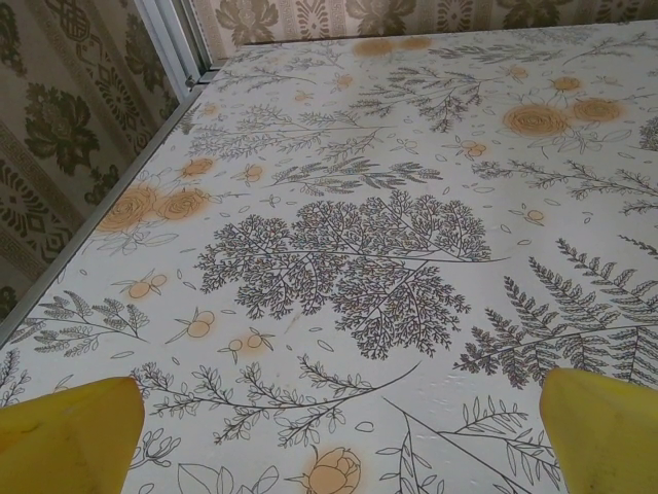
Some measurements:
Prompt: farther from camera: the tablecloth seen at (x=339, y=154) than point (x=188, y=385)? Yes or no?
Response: Yes

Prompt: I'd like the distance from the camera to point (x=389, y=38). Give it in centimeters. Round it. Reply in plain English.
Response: Point (x=389, y=38) lies at roughly 39 cm from the camera.

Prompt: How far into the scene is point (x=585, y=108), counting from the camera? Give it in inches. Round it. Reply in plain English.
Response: Point (x=585, y=108) lies at roughly 11 in from the camera.

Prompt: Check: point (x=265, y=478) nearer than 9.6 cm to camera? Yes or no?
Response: No

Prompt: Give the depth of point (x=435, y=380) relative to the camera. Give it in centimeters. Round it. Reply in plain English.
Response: The distance from the camera to point (x=435, y=380) is 16 cm.

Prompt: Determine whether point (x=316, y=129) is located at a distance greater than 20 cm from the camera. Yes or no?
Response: Yes

